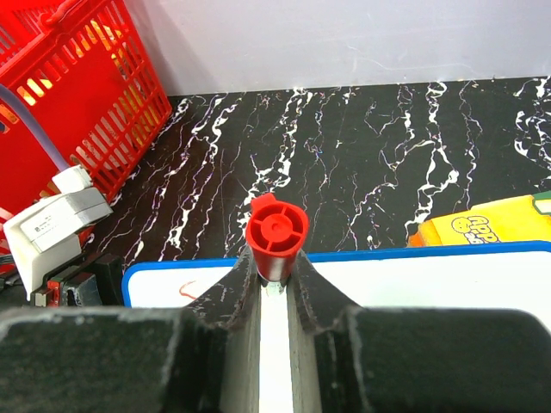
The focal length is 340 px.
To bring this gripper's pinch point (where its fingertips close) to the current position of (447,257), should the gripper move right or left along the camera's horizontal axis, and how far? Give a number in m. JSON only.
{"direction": "right", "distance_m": 0.102}

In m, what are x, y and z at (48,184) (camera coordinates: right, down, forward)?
(-0.300, -0.033, 0.435)

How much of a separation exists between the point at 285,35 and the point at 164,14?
0.197 metres

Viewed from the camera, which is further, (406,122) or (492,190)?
(406,122)

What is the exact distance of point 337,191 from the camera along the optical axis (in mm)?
443

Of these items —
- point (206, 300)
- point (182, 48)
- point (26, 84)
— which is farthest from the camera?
point (182, 48)

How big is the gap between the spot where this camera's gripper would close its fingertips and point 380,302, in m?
0.096

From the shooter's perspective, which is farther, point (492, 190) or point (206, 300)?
point (492, 190)

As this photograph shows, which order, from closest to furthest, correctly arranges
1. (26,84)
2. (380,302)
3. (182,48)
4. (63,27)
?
(380,302)
(26,84)
(63,27)
(182,48)

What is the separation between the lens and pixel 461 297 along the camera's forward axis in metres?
0.198

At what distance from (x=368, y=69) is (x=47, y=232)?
0.483 meters

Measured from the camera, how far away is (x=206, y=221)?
0.473 metres

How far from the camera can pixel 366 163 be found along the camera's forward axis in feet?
1.498

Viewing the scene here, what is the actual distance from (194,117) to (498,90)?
0.491 meters

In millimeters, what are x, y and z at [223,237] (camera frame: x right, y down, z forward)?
(-74, 36, 451)

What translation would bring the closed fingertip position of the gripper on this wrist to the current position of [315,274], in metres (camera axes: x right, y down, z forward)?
(0.013, 0.001, -0.045)

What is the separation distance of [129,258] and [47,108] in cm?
21.6

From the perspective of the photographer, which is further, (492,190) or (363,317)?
(492,190)

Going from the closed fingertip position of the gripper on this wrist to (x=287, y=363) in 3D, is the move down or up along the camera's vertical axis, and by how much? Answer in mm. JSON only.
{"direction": "down", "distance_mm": 90}

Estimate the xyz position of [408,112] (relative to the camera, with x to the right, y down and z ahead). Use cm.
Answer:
(18.9, -14.3, 48.8)

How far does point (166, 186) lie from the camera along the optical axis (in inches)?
21.10

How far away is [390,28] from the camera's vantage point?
1.520 feet

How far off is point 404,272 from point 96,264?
227 millimetres

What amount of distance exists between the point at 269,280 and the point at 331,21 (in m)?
0.471

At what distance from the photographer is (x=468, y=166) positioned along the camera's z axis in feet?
1.348

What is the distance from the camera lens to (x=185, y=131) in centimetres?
60.5

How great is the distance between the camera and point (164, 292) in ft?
0.817
